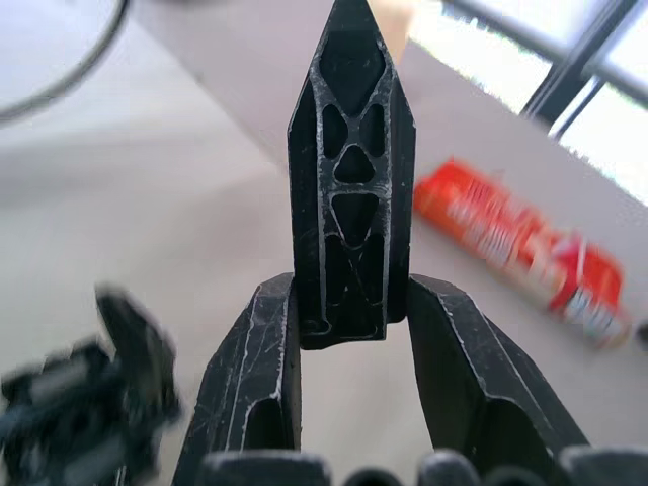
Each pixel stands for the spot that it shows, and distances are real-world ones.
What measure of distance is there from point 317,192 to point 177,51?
0.42 m

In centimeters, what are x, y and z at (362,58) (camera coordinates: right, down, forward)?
(0.8, -3.8, 8.1)

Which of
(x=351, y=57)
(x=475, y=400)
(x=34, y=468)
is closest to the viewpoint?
(x=475, y=400)

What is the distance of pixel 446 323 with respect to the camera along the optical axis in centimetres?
7.1

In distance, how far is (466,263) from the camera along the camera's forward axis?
1.099 ft

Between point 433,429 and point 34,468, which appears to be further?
point 34,468

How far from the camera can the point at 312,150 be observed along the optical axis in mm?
83

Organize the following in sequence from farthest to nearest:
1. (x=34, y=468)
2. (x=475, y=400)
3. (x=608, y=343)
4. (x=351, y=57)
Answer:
(x=608, y=343) > (x=34, y=468) > (x=351, y=57) > (x=475, y=400)

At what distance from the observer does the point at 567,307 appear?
1.052 ft

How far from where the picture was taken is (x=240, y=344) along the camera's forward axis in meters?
0.07

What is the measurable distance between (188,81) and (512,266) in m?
0.35

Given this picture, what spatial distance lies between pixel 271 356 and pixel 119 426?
0.398 ft

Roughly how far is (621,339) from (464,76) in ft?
1.33

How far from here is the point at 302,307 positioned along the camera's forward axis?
0.294ft

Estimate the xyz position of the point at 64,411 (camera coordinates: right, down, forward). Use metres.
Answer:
(-0.094, 0.062, 0.141)

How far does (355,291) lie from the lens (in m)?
0.09

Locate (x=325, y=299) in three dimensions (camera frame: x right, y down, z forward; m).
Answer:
(0.000, 0.013, 0.088)

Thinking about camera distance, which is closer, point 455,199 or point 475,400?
point 475,400

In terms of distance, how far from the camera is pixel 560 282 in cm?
31.9

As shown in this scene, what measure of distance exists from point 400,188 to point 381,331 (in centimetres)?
3.3

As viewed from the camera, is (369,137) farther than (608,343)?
No

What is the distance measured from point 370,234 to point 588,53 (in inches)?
34.39

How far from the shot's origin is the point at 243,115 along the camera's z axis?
1.250 feet
